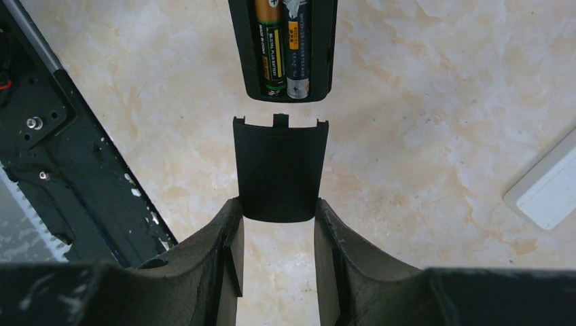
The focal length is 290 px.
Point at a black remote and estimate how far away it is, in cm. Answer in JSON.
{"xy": [282, 47], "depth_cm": 10.8}
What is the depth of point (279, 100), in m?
0.128
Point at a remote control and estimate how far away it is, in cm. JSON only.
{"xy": [329, 41], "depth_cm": 10.6}
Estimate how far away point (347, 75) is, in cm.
25.6
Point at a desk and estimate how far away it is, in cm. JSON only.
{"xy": [421, 88], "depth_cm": 24.8}
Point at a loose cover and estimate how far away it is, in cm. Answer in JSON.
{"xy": [280, 163], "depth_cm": 12.6}
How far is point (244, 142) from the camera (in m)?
0.122
